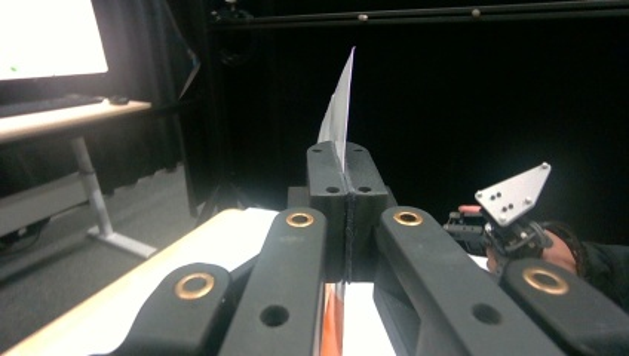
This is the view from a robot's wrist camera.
(1) what is distance of point (61, 321) to the camera
Use millimeters. Answer in JSON.
Solution: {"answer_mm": 403}
(2) Work out how much farther point (180, 217) lies from the camera than point (258, 138) does. Use millimeters. Answer in JSON.
Solution: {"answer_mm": 400}
(3) depth of point (137, 245) relative to point (512, 172), how much more
Use millimeters. Answer in JSON.
Solution: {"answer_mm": 545}
(4) In three-dimensional space, how far apart are point (362, 17) and point (604, 83)? Use millimeters. Answer in JSON.
Solution: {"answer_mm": 732}
(5) Does the gap between the lens and point (604, 83) exceed 400 millimeters? Answer in JSON.
Solution: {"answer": true}
(6) Work out how far point (362, 17) is from the camera's viewpoint. Use millimeters. Answer in JSON.
Solution: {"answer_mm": 1055}
